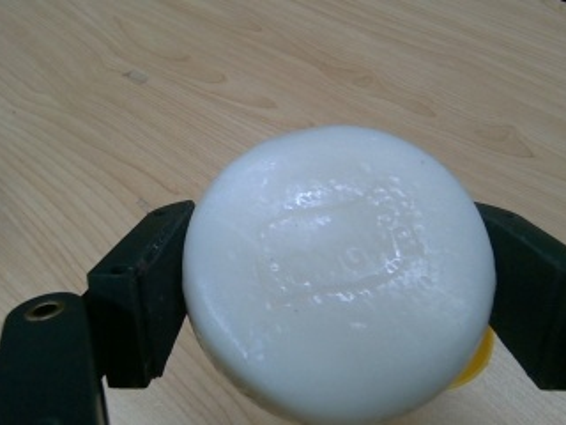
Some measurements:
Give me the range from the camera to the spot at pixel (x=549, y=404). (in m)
Roughly 0.170 metres.

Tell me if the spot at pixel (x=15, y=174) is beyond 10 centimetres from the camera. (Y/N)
Y

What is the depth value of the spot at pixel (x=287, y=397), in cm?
The spot at pixel (x=287, y=397) sits about 6.6 centimetres away.

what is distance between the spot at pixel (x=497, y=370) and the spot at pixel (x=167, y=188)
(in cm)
About 21.0 centimetres.

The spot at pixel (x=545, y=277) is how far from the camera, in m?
That's 0.070 metres.

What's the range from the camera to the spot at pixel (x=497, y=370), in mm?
179 millimetres.

